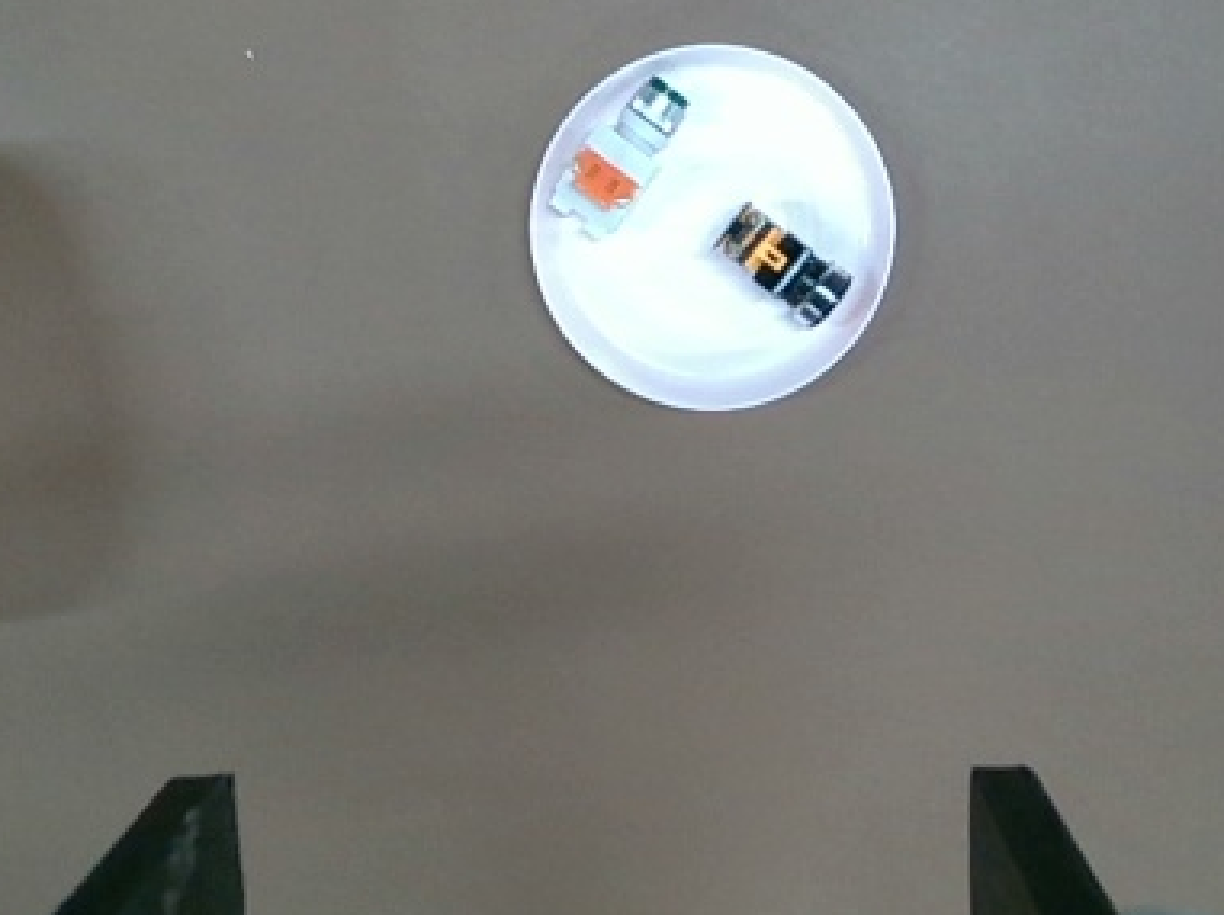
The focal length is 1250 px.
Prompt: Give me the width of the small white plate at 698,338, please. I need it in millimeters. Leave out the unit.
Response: 187

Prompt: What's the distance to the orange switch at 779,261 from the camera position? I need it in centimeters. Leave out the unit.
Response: 61.7

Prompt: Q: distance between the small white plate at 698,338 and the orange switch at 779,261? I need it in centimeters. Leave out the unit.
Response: 6.5

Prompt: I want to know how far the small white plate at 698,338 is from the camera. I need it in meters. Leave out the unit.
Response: 0.653

